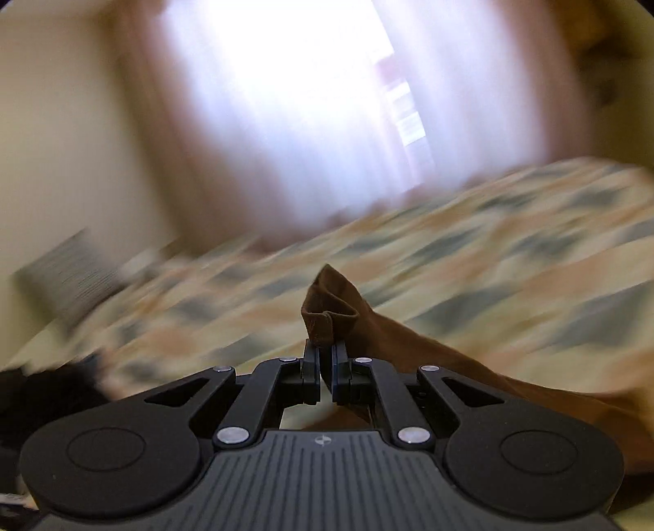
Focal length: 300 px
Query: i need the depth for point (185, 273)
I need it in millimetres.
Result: 1013
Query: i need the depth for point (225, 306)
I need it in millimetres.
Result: 804
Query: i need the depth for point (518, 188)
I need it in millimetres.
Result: 724
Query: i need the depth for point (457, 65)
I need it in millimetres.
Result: 1071
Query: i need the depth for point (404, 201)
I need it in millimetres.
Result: 1480
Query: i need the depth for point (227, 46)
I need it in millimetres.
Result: 1241
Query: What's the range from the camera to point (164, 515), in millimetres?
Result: 33
